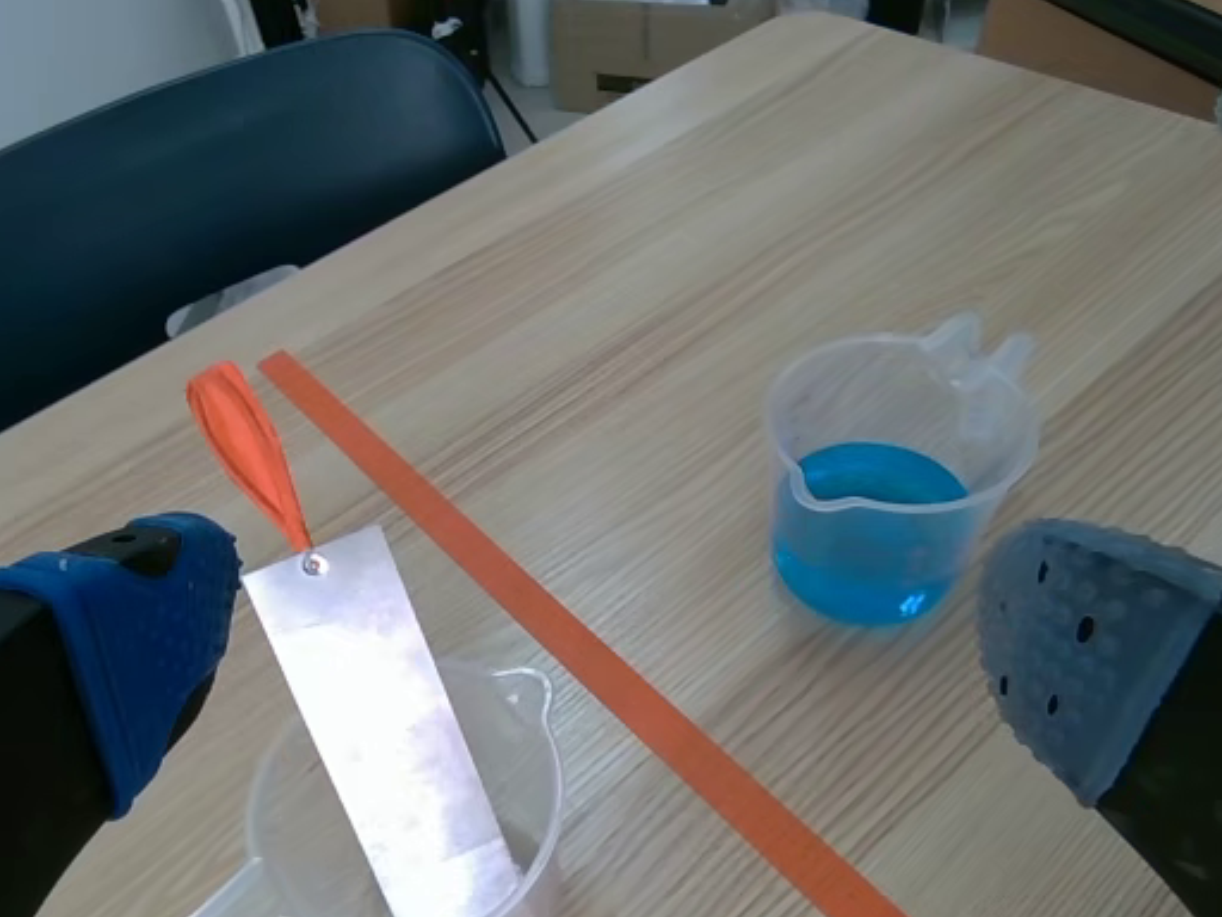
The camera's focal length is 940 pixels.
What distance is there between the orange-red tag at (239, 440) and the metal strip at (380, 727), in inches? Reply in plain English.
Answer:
3.8 inches
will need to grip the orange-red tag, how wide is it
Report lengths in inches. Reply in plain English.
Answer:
Around 0.6 inches, I'd say.
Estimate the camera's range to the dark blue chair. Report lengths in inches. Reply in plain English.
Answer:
Roughly 24.9 inches.
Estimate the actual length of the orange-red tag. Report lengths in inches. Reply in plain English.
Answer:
It comes to about 2.3 inches.
